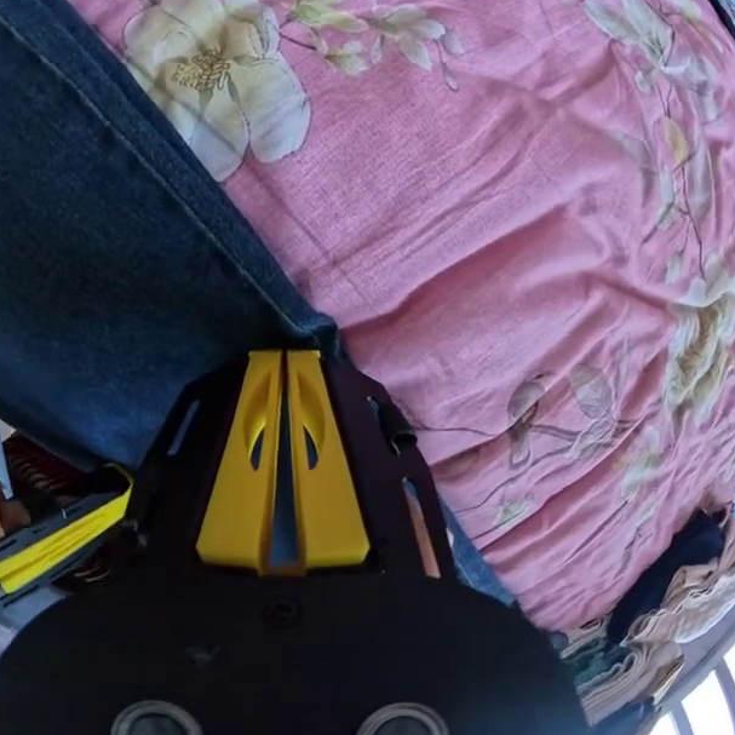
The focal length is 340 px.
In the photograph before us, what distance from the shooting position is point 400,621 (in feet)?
0.156

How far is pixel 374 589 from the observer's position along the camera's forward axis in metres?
0.051

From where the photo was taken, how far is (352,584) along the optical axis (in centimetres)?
5.2

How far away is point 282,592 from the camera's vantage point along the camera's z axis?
48 millimetres

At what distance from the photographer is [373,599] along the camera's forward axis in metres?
0.050

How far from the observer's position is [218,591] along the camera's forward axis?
45 mm
